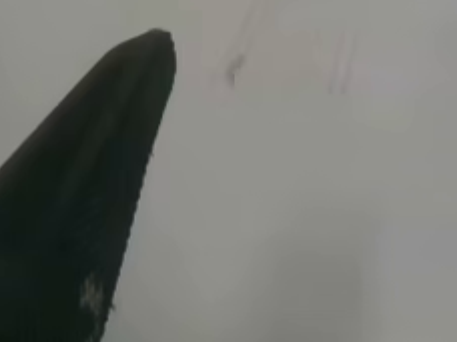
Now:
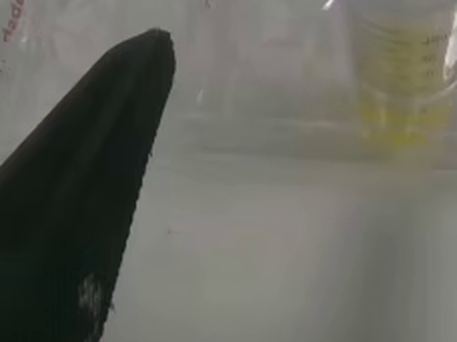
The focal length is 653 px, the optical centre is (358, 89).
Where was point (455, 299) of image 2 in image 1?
out of view
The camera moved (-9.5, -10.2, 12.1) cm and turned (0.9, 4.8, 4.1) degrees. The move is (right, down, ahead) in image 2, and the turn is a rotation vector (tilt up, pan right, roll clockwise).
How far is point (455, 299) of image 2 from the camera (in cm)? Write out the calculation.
Match in image 1: out of view, so can't triangulate
Depth by eye ≈ 20.2 cm
